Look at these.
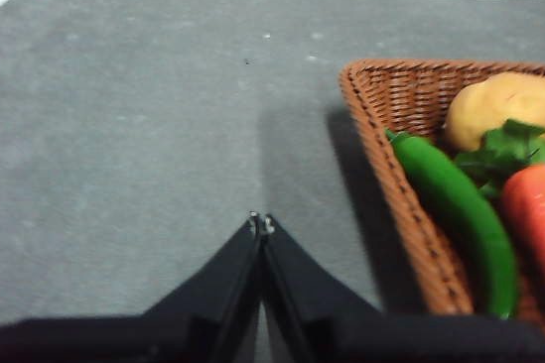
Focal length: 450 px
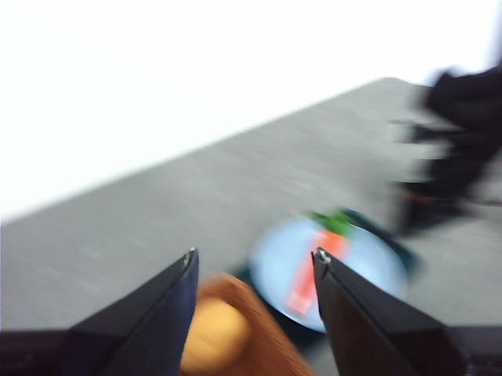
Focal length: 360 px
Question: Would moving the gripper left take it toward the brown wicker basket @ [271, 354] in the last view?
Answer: no

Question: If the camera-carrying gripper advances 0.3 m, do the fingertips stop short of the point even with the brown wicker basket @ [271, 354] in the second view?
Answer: no

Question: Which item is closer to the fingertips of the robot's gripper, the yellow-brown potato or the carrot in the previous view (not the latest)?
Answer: the carrot

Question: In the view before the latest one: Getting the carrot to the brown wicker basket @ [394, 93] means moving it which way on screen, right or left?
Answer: left

